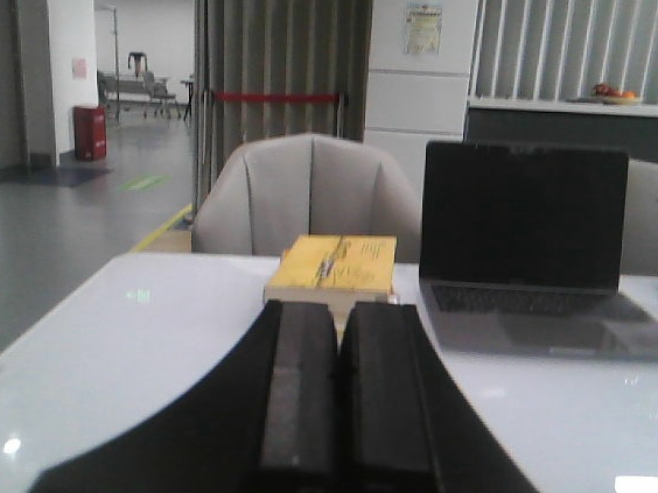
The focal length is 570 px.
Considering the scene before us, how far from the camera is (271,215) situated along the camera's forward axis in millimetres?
1185

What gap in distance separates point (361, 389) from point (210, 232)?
1.02 metres

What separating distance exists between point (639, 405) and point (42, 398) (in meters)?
0.57

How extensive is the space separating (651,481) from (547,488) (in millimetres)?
87

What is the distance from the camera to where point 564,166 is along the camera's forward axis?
82.8 centimetres

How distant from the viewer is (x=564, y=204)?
32.94 inches

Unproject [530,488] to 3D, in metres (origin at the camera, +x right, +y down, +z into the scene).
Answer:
(0.024, 0.028, 0.069)

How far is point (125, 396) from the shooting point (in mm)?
551

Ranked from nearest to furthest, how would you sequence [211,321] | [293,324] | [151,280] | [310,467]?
[310,467], [293,324], [211,321], [151,280]

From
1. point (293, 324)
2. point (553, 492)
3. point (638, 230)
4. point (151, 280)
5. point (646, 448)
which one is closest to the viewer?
point (293, 324)

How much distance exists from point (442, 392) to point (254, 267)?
0.82 m

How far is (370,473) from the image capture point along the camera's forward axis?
7.1 cm

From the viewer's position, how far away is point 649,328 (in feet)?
2.38

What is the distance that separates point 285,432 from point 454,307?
0.71m

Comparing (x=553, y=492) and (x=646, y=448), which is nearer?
(x=553, y=492)

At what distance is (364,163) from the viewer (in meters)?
1.20

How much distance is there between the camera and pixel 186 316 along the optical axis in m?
0.72

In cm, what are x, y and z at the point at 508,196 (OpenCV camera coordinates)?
(26.4, -7.4, 83.5)

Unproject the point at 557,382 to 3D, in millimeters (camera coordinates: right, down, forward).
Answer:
(237, 141, 603)

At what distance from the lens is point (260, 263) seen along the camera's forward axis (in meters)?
0.92

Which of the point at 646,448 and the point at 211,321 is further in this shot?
the point at 211,321

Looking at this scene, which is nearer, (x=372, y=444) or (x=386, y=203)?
(x=372, y=444)

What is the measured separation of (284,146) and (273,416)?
1.14 m
